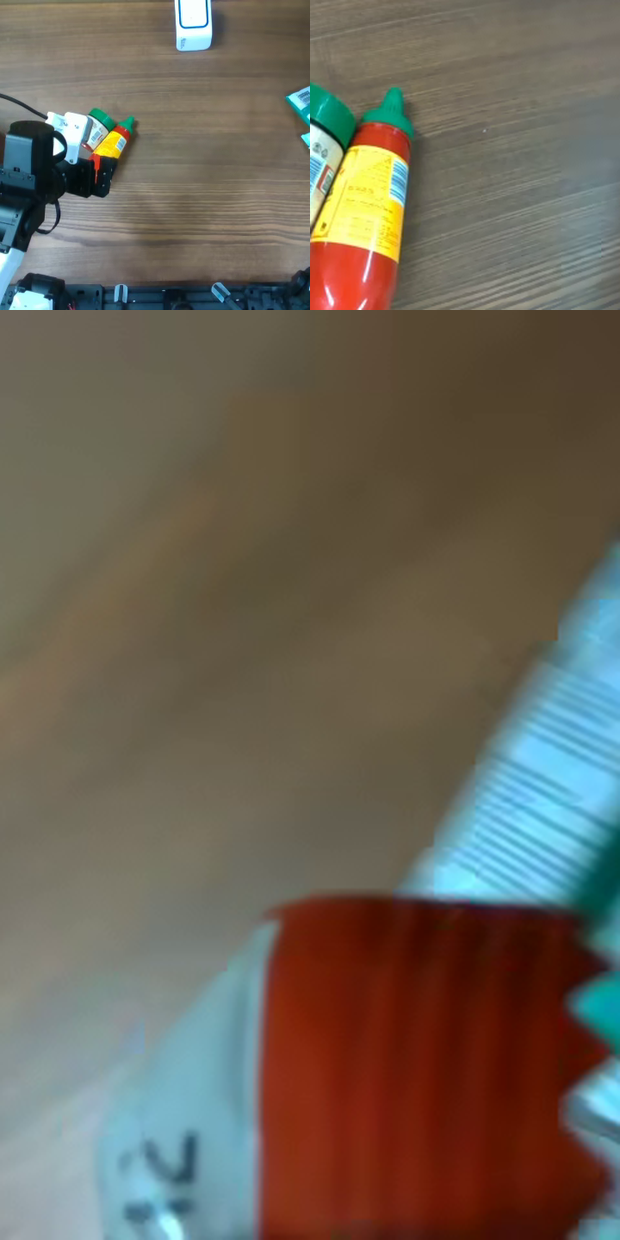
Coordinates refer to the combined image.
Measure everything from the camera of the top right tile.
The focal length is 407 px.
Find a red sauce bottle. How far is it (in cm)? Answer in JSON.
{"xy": [358, 233], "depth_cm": 24.3}
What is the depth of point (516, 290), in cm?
31.4
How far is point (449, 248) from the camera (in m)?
0.311
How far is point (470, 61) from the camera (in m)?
0.355
